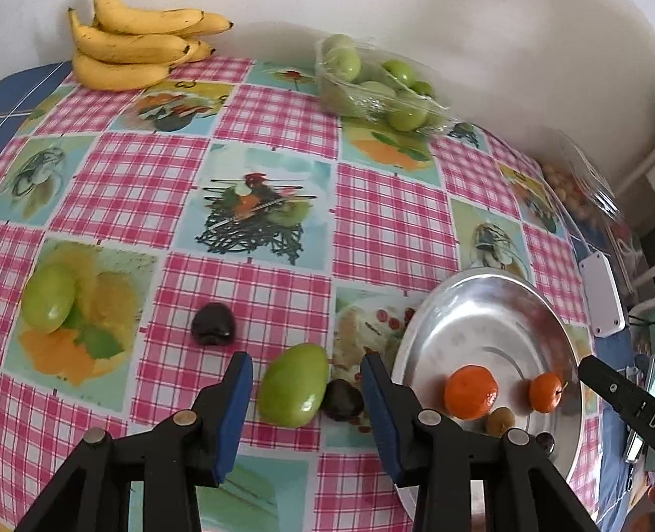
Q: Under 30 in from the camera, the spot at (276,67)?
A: yes
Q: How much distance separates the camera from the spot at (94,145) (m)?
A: 0.225 m
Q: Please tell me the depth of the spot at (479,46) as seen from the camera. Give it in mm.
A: 326 mm
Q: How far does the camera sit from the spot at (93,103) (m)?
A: 0.256 m
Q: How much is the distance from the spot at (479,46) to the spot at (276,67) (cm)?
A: 29.7 cm
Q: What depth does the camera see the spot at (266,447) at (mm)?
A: 161 mm
